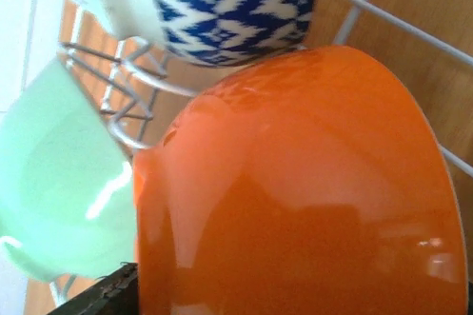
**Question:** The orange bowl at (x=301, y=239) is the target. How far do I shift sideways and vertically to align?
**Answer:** right: 0.003m, up: 0.027m

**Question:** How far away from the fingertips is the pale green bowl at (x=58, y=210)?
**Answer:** 0.098m

